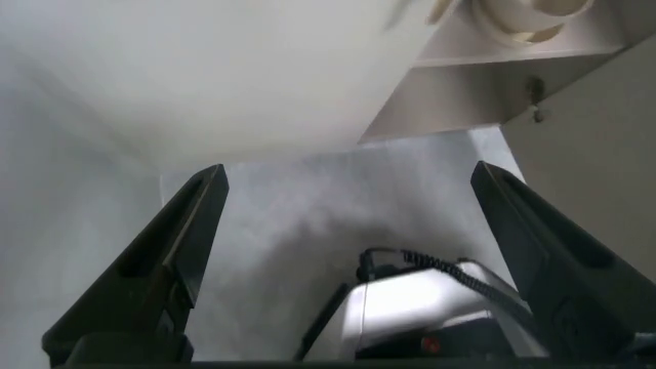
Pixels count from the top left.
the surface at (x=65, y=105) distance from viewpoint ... 0.339m
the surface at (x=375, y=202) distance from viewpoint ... 0.816m
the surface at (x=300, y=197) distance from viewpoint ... 0.784m
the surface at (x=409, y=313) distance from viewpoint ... 0.555m
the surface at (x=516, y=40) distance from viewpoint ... 0.474m
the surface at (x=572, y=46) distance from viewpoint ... 0.493m
